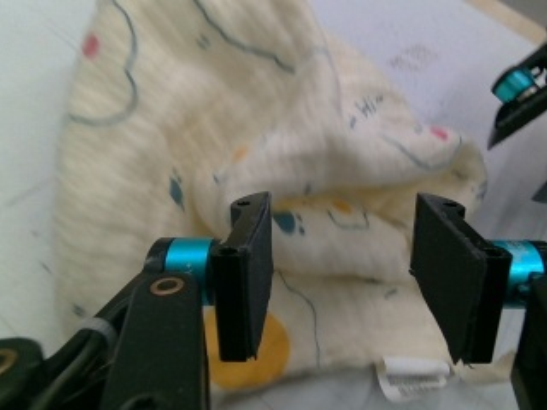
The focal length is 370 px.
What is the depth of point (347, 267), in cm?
14.5
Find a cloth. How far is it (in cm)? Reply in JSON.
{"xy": [288, 171], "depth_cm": 12.2}
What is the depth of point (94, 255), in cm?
11.4
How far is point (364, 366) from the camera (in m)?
0.147
